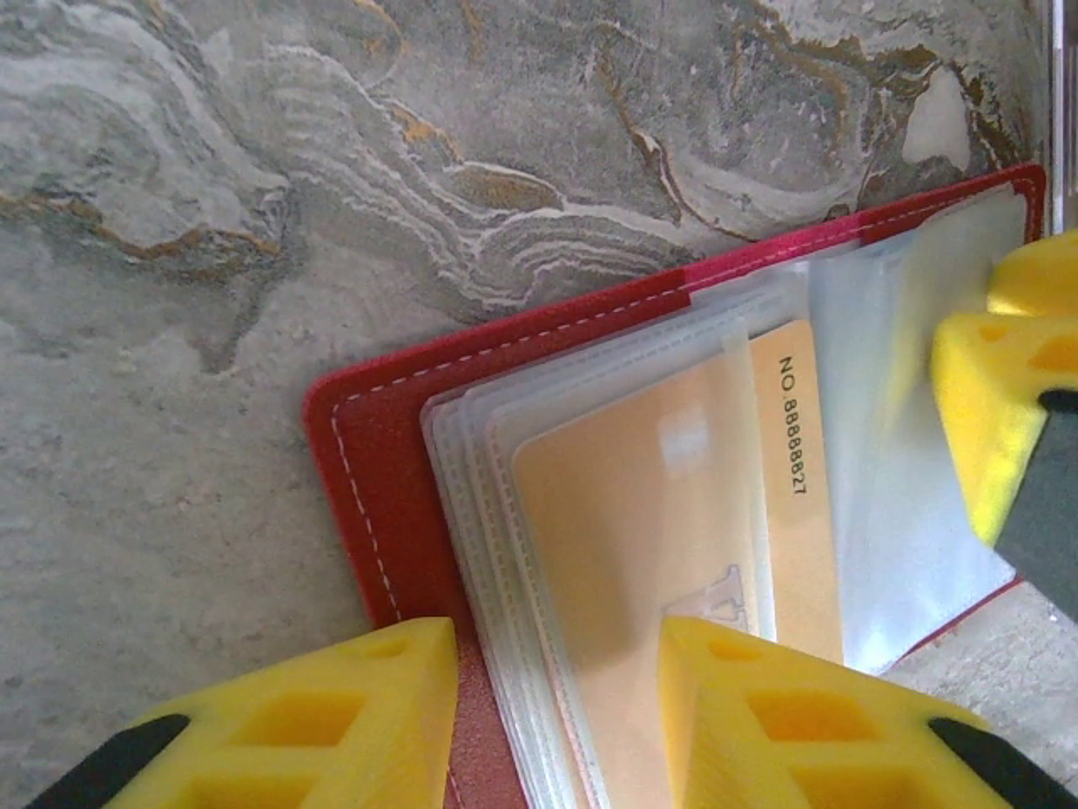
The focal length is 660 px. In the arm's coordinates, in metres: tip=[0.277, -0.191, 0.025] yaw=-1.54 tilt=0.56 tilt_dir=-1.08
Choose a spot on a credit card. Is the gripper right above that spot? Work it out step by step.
Credit card: pixel (657, 506)
Spot straight below the gripper: (541, 639)
Error right in the image ~ 0.019 m
Error up in the image ~ 0.017 m
Image right, in the arm's axes = (cos(yaw), sin(yaw)) = (cos(-1.54), sin(-1.54)) = (0.031, -1.000)
Image up, in the arm's axes = (-sin(yaw), cos(yaw)) = (1.000, 0.031)
Move = error right * image right + error up * image up = 0.019 * (0.031, -1.000) + 0.017 * (1.000, 0.031) = (0.018, -0.018) m
New position = tip + move = (0.277, -0.191) + (0.018, -0.018) = (0.295, -0.209) m
Distance to move = sqrt(0.018**2 + (-0.018)**2) = 0.025 m
Lined up (within 0.02 m)? 0.025 >= 0.02, so no
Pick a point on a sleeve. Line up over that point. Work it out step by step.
Sleeve: pixel (489, 506)
Spot straight below the gripper: (541, 639)
Error right in the image ~ -0.007 m
Error up in the image ~ 0.021 m
Image right, in the arm's axes = (cos(yaw), sin(yaw)) = (cos(-1.54), sin(-1.54)) = (0.031, -1.000)
Image up, in the arm's axes = (-sin(yaw), cos(yaw)) = (1.000, 0.031)
Move = error right * image right + error up * image up = -0.007 * (0.031, -1.000) + 0.021 * (1.000, 0.031) = (0.021, 0.008) m
New position = tip + move = (0.277, -0.191) + (0.021, 0.008) = (0.298, -0.183) m
Distance to move = sqrt(0.021**2 + 0.008**2) = 0.022 m
Lined up already (within 0.02 m)? 0.022 >= 0.02, so no
